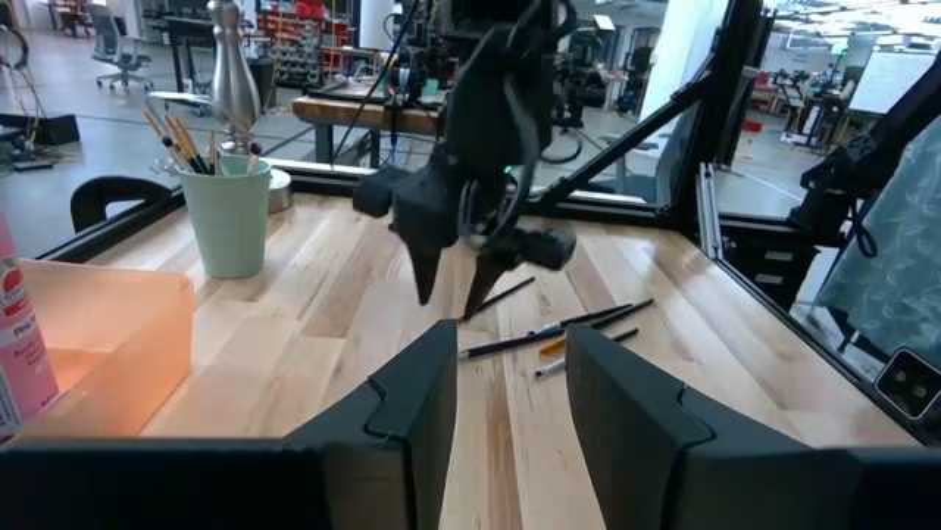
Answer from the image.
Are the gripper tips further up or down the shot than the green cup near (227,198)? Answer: In the shot, the gripper tips appear further down.
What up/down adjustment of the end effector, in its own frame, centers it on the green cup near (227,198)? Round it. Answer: In the gripper's own frame, the vertical correction needed to align with the green cup near (227,198) is 0.03 m down.
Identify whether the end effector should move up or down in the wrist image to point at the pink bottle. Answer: Per the wrist feed, pointing the jaws at the pink bottle needs a move down.
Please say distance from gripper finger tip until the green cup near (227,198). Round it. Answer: The green cup near (227,198) is located 0.41 m from the end effector's fingertips.
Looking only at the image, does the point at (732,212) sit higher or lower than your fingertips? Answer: In the image, the point at (732,212) appears higher than the fingertips.
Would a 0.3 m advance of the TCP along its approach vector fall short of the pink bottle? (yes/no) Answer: no
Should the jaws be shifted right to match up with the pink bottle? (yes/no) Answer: no
